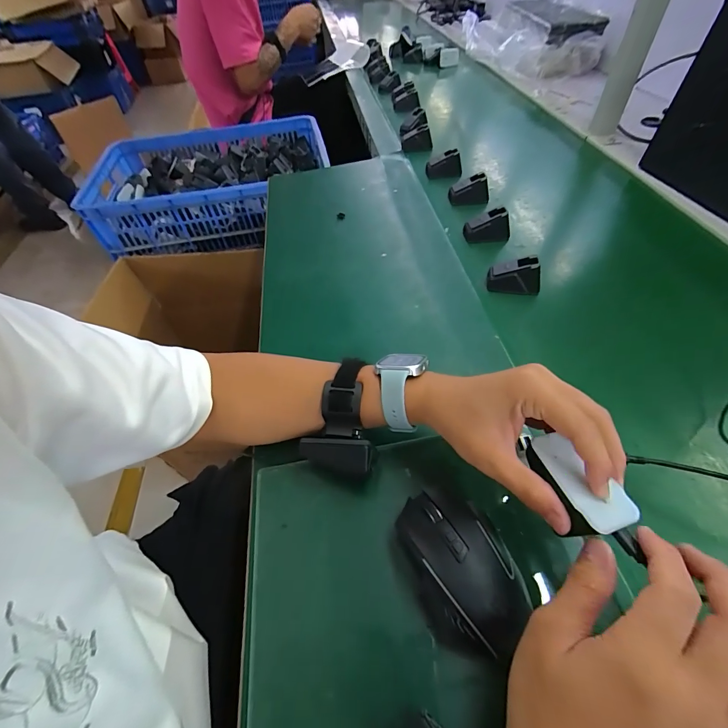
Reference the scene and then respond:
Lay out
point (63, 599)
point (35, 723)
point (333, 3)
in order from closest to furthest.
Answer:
point (35, 723) → point (63, 599) → point (333, 3)

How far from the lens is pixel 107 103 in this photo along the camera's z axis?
199.1cm

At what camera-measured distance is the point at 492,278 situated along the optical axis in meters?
0.49

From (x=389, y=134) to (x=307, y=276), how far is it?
0.55 m

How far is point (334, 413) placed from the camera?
0.32m

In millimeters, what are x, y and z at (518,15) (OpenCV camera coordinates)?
(489, -1102, 1128)

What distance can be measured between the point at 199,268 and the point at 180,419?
710 mm

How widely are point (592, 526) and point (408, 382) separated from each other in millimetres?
156

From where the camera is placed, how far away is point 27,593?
8.37 inches

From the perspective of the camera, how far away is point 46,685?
0.20m

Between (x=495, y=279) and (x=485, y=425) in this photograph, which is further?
(x=495, y=279)

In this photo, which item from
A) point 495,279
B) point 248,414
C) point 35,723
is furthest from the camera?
point 495,279

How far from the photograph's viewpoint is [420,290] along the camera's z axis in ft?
1.63

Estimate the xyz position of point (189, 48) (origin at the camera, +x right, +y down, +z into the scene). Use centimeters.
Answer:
(-57.2, -103.1, 116.6)

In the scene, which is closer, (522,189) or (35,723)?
(35,723)

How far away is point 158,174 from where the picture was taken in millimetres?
1042

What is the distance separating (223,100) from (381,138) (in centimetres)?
72.4

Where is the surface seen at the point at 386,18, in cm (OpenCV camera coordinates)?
(12.2, -188.6, 194.5)

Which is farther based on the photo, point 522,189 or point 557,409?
point 522,189

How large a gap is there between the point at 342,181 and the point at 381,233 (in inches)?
8.69

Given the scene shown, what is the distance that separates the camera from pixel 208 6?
1062 mm

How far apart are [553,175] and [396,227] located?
1.802 feet

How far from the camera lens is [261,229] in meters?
0.91
